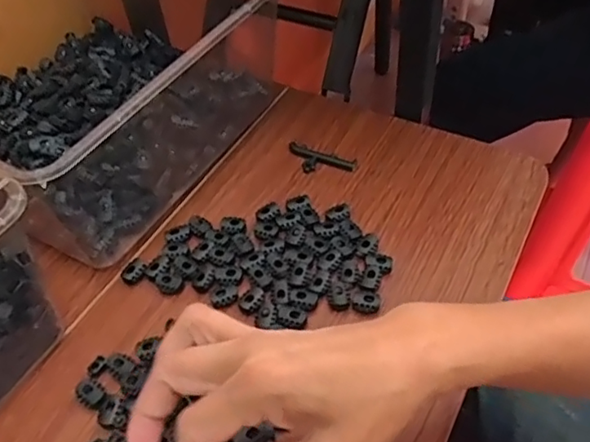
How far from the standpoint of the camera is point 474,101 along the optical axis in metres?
0.781

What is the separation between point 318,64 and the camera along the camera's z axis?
0.644 m

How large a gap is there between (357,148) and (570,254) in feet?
1.584

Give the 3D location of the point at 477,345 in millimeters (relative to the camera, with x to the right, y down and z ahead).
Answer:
(92, 63, 290)

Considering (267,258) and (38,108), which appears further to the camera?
(38,108)

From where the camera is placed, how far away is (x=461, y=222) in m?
0.494

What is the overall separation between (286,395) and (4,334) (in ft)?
0.779

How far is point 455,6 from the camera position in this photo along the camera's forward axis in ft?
4.690

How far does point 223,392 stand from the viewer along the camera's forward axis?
255mm

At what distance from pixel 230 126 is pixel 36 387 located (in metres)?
0.278

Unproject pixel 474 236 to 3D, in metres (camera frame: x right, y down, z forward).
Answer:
(0.151, 0.013, 0.483)

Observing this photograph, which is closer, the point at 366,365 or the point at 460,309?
the point at 366,365

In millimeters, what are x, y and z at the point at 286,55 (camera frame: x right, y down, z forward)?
(-9, -185, 649)

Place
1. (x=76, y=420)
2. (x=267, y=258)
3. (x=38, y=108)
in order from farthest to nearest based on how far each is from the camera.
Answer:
(x=38, y=108) > (x=267, y=258) > (x=76, y=420)

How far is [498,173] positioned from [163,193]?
0.302 m

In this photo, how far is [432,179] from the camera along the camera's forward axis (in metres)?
0.524

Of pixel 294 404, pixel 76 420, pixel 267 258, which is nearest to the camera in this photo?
pixel 294 404

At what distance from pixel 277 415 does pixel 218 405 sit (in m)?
0.026

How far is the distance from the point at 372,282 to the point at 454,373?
0.175m

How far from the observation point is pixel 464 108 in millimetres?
798

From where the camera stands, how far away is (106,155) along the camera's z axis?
0.516 metres

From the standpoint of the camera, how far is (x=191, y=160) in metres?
0.525

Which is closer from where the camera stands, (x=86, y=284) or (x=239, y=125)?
(x=86, y=284)
